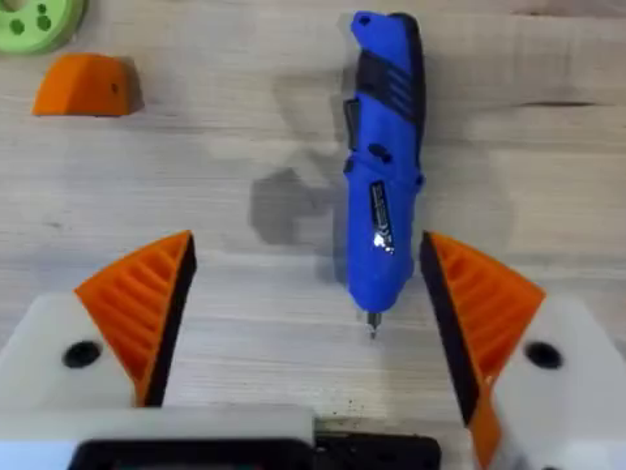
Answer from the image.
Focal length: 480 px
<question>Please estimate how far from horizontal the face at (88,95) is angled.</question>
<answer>83°</answer>
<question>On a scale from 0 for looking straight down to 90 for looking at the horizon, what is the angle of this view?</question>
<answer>15°</answer>
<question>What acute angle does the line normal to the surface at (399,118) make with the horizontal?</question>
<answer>83°</answer>
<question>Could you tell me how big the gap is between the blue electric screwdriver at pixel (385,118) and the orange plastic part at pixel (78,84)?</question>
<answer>14.5 cm</answer>
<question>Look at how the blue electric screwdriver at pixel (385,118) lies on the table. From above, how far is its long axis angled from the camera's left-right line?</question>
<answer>90°</answer>
